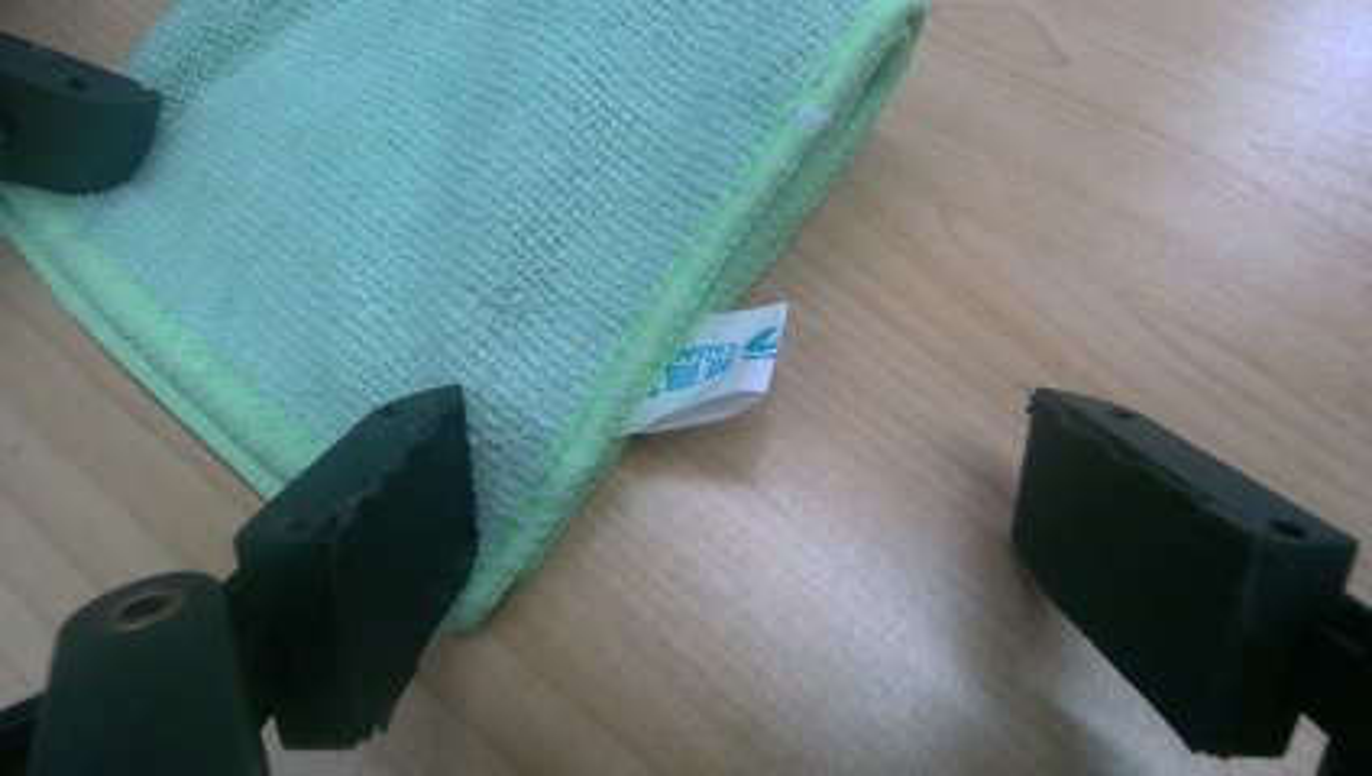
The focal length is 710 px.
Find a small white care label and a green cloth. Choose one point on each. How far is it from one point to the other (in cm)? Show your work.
Small white care label: at (713, 383), depth ≈ 8.9 cm
Green cloth: at (461, 192), depth ≈ 10.1 cm
Difference across the image ≈ 4.5 cm
Depth difference = 10.1 - 8.9 = 1.2 cm
Distance = √(difference across the image² + depth difference²) = √(4.5² + 1.2²) = 4.7 cm
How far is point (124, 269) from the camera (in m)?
0.124
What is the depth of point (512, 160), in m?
0.100
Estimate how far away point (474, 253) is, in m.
0.098
